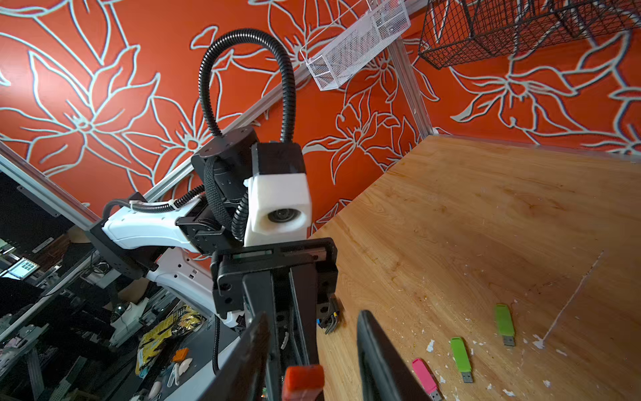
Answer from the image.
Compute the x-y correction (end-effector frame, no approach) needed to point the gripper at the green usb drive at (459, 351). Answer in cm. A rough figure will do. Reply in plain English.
22 centimeters right and 26 centimeters down should do it.

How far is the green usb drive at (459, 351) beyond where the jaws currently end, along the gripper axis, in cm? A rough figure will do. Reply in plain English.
I'd say 15 centimeters.

